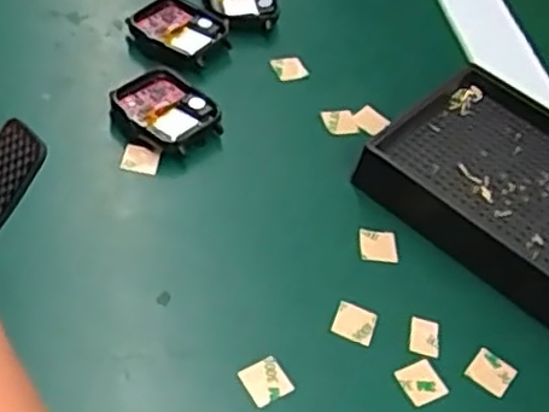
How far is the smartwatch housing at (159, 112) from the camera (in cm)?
35.1
